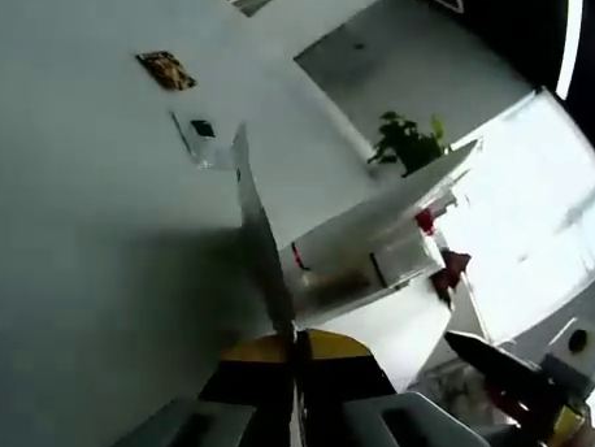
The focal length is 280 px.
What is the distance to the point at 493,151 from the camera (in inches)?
80.14

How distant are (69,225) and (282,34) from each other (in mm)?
2972

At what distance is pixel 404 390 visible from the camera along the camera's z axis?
32.0 cm

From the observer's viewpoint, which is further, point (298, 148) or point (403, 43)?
point (403, 43)

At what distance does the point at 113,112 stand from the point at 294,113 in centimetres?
43.8

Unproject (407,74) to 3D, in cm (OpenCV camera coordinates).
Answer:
(121.8, -160.0, 252.2)

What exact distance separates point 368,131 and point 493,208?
148.6 cm

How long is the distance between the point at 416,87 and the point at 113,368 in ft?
10.202

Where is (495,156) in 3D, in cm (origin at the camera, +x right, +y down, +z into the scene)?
(184.4, -58.1, 201.4)

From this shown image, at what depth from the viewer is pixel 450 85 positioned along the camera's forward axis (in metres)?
2.273

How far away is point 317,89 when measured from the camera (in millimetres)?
1104

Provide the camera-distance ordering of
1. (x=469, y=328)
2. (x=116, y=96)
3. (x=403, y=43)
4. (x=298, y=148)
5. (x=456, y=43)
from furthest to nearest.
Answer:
1. (x=403, y=43)
2. (x=456, y=43)
3. (x=469, y=328)
4. (x=298, y=148)
5. (x=116, y=96)

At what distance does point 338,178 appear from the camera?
55.8cm

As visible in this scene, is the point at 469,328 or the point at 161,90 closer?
the point at 161,90

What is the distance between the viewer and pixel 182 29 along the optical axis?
317 millimetres

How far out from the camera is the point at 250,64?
0.487 meters

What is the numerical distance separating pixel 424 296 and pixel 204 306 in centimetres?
74.6

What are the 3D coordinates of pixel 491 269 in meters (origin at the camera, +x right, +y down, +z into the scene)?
(1.664, 0.423, 1.915)

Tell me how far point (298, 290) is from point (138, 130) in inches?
6.90

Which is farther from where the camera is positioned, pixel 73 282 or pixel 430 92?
pixel 430 92

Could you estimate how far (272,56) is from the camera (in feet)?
2.344

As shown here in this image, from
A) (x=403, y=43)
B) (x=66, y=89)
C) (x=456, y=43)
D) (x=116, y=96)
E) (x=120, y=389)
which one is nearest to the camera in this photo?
(x=120, y=389)

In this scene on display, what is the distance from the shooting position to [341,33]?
296.5 centimetres
